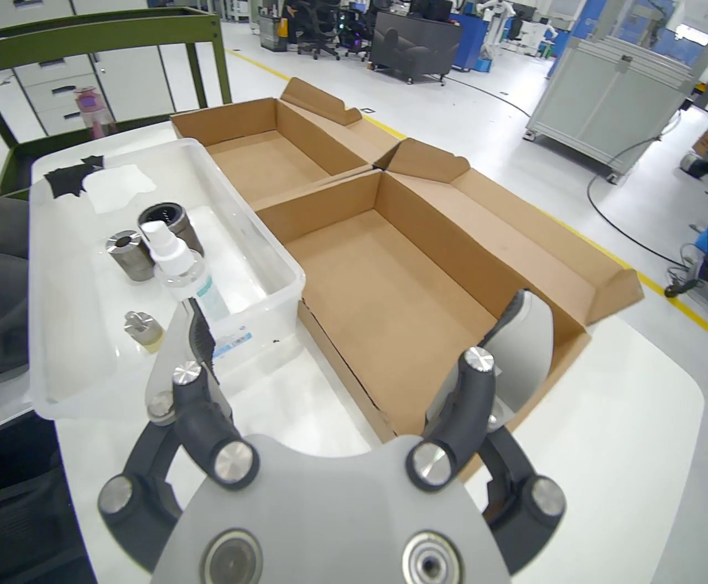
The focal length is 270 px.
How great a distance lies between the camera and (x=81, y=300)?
0.288m

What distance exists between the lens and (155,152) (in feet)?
1.101

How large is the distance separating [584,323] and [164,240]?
39.3cm

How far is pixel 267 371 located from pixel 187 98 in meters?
2.945

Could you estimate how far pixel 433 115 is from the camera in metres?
2.559

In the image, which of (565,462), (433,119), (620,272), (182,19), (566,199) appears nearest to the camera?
(565,462)

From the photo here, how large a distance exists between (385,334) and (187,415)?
25.4 centimetres

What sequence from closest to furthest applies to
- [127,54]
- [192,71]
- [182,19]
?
[182,19] → [192,71] → [127,54]

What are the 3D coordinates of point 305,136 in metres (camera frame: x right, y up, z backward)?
(-0.079, 0.286, -0.516)

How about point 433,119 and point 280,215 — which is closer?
point 280,215

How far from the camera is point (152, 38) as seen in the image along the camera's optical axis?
564mm

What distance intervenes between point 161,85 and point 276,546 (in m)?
2.325

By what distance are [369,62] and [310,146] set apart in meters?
4.151

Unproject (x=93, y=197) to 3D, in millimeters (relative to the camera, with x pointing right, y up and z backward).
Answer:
(-324, 109, -323)

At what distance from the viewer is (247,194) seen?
1.457 feet

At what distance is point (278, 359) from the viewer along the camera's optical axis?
11.16 inches

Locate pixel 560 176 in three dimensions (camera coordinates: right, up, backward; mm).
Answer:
(1694, 823, -1967)

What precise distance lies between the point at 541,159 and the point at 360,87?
204.4cm

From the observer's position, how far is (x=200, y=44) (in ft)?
11.590

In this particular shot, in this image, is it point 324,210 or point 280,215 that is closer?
point 280,215

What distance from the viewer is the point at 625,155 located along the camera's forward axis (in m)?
1.786

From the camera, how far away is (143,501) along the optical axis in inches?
2.44

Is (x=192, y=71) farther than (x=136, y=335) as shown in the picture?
Yes
